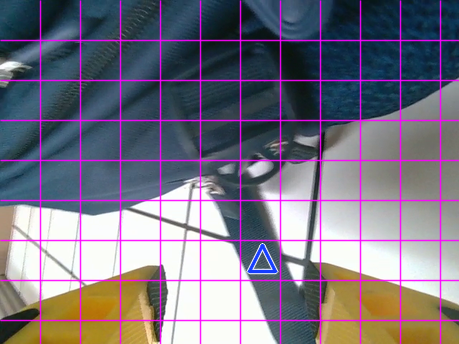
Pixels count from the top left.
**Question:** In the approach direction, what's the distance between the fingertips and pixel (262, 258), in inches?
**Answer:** 2.4 inches

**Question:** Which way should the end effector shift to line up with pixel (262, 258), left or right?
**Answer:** Right

